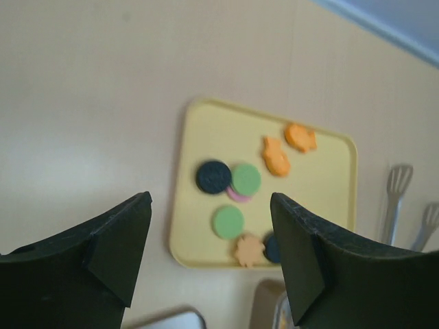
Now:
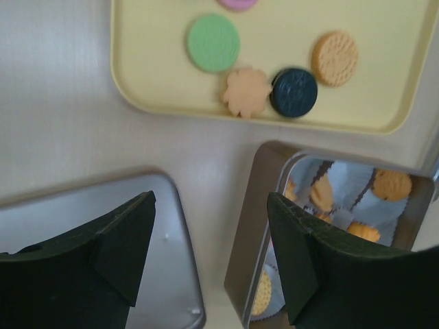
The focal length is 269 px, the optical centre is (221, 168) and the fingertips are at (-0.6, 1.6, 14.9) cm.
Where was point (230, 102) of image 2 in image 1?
[240, 257]
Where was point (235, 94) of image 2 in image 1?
[242, 251]
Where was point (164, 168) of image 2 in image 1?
[194, 305]
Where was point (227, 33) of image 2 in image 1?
[236, 216]
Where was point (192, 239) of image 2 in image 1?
out of view
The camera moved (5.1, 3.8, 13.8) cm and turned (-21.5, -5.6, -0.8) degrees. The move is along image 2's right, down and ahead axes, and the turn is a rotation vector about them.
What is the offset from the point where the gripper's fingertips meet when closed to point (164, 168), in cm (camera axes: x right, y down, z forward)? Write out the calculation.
Same point in image 1: (194, 305)
Lens distortion: small
Corrected for the turn = (194, 305) rotated by (21.5, 5.6, 0.8) degrees = (221, 193)
Disparity in x = 221 - 164 = 57 px
Pixels from centre = 221 - 221 = 0 px
Depth = (focal length * move right - pixels from centre * move ahead) / disparity = (269 * 5.1 - 0 * 13.8) / 57 = (1371.9 - 0) / 57 = 1371.9 / 57 = 24.1 cm
Right of the camera = (x - centre x) * depth / focal length = (164 - 221) * 24.1 / 269 = -5.1 cm
Down from the camera = (y - centre y) * depth / focal length = (168 - 168) * 24.1 / 269 = 0.0 cm
Offset = (right, down, depth) - fingertips = (-5.1, 0.0, 24.1) - (-0.6, 1.6, 14.9) = (-4.5, -1.6, 9.2) cm
If I closed now, would that point be between the fingertips? no
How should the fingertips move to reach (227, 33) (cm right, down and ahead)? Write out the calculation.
Same point in image 1: (236, 216)
Lens distortion: small
Corrected for the turn = (236, 216) rotated by (21.5, 5.6, 0.8) degrees = (263, 114)
Disparity in y = 114 - 33 = 81 px
Pixels from centre = 114 - 168 = -54 px
Depth = (focal length * move down - pixels from centre * move ahead) / disparity = (269 * 3.8 - (-54) * 13.8) / 81 = (1022.2 - (-745.2)) / 81 = 1767.4 / 81 = 21.8 cm
Right of the camera = (x - centre x) * depth / focal length = (227 - 221) * 21.8 / 269 = 0.5 cm
Down from the camera = (y - centre y) * depth / focal length = (33 - 168) * 21.8 / 269 = -10.9 cm
Offset = (right, down, depth) - fingertips = (0.5, -10.9, 21.8) - (-0.6, 1.6, 14.9) = (1.1, -12.5, 6.9) cm
If I closed now, would that point be between the fingertips? no
